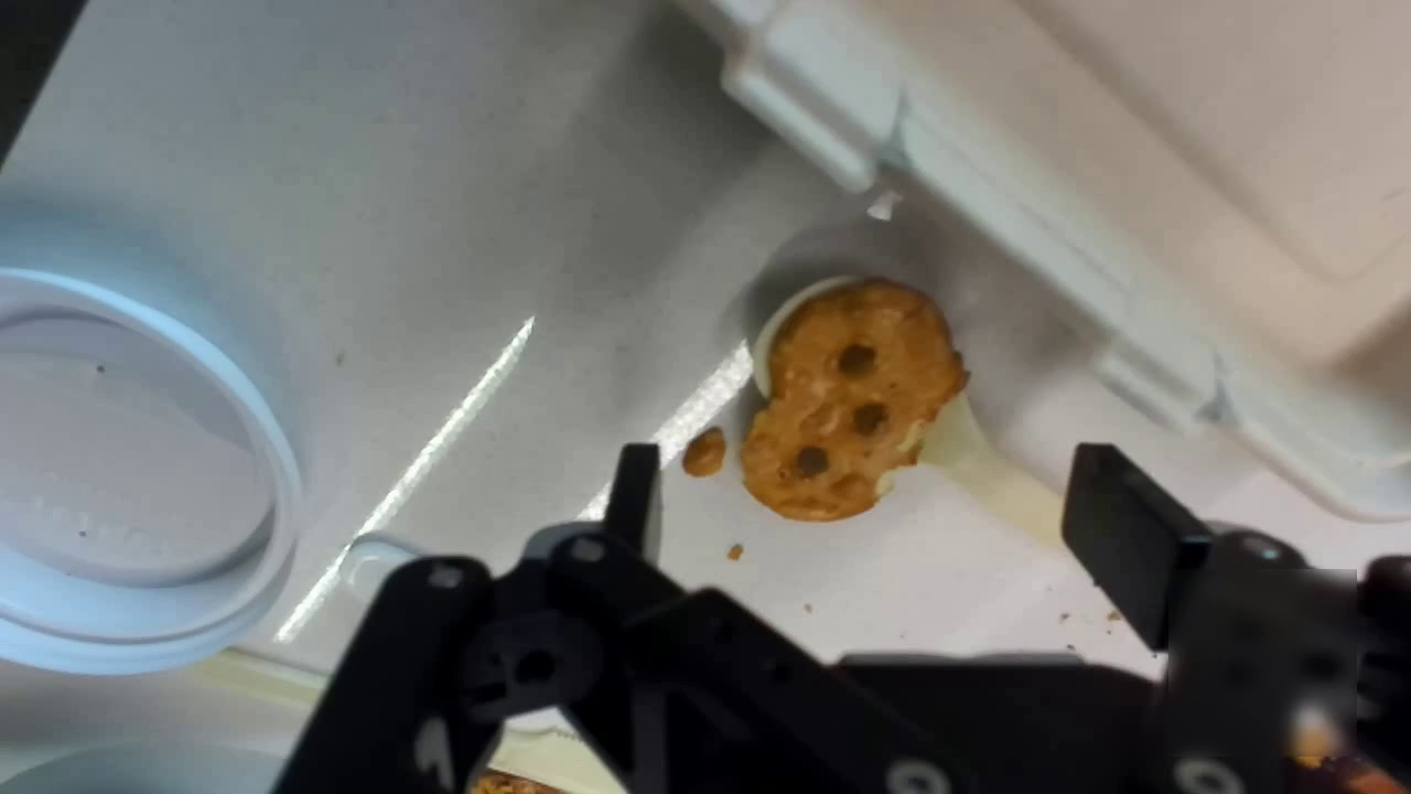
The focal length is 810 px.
**Quick question, how long is the cookie at 854,408? Report lengths in cm. Tell me briefly.**
Roughly 5.9 centimetres.

**For this image, determine the depth of the pale spoon at 991,480. Report lengths in cm. Tell me briefly.**
19.4 centimetres from the camera.

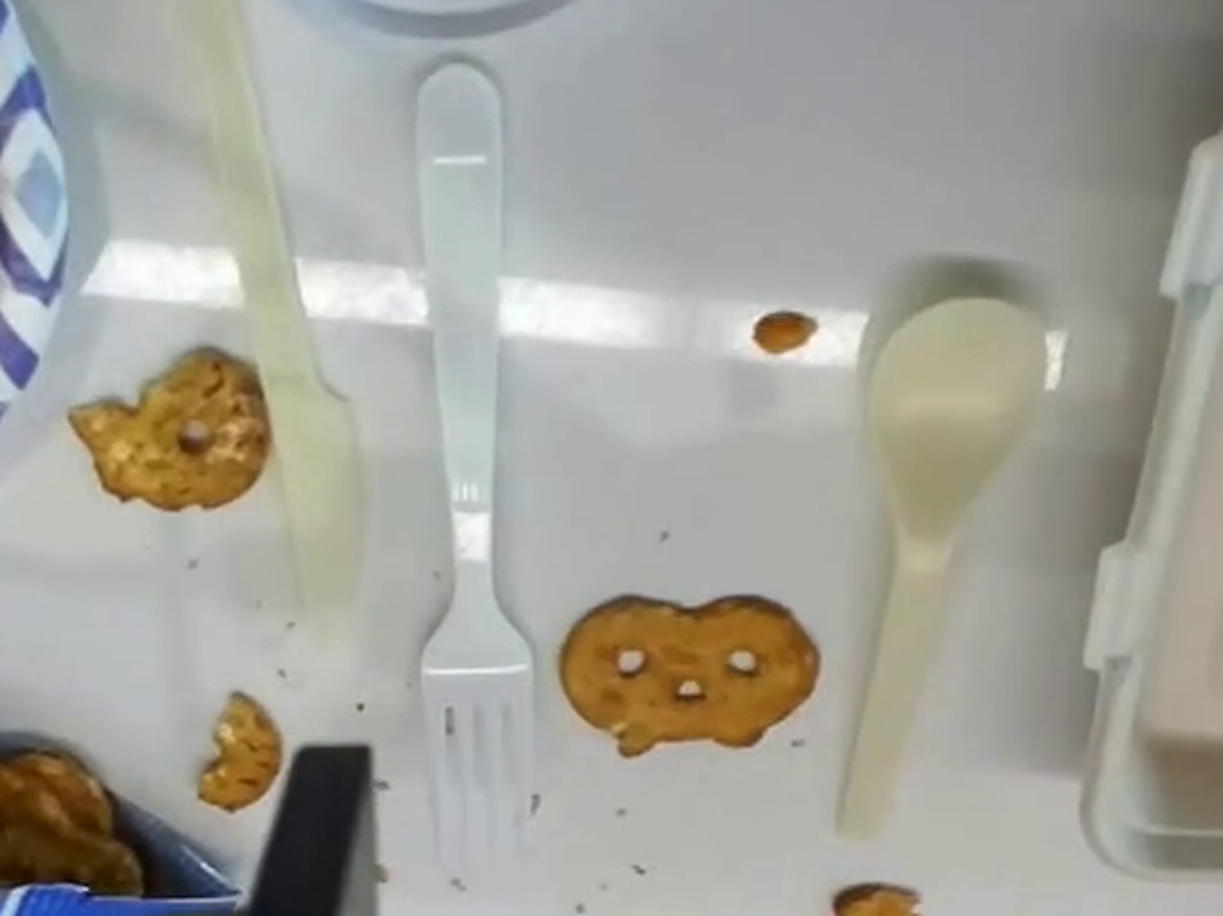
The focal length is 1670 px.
**For this image, determine the depth of the cream knife at 285,323. Report lengths in cm. Tell me briefly.**
35.0 centimetres from the camera.

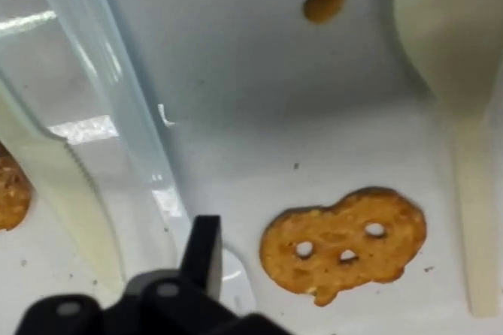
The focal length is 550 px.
**For this image, determine the depth of the cream serrated knife at 69,185. Report lengths in cm. Tell me briefly.**
18.9 centimetres from the camera.

